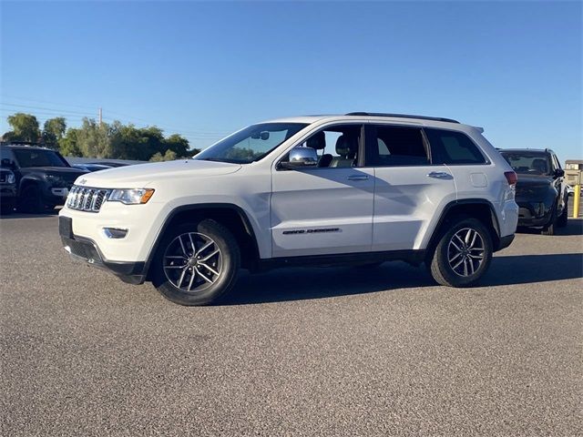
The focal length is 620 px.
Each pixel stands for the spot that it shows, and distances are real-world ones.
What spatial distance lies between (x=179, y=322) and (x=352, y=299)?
75.3 inches

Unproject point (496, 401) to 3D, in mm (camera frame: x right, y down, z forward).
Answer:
(1254, 1126, 3814)

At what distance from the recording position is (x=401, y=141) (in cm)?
693

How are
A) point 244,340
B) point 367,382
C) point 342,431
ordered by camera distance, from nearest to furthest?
point 342,431
point 367,382
point 244,340

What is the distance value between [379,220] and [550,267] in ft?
12.0

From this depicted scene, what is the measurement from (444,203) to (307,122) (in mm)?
1758

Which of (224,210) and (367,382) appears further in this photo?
(224,210)

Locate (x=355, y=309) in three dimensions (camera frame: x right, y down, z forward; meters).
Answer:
(0.62, 0.87, 5.96)

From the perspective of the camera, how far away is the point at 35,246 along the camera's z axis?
9695 millimetres

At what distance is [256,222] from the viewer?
5.96 m

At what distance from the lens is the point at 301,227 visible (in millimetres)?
6160

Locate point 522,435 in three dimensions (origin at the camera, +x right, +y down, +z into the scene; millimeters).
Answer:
(1252, 1178, 3371)

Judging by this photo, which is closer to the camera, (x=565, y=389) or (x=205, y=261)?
(x=565, y=389)

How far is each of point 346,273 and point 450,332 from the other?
282 cm

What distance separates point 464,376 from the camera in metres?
4.23

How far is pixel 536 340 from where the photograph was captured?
5.16 m

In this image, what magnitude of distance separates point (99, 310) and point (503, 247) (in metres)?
4.65

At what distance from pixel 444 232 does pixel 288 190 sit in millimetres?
2014

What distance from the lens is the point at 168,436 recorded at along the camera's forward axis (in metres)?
3.25

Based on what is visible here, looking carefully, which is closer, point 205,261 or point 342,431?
point 342,431

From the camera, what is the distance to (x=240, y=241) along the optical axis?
613 cm

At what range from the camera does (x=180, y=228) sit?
19.0 ft

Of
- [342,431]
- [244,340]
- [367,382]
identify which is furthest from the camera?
[244,340]
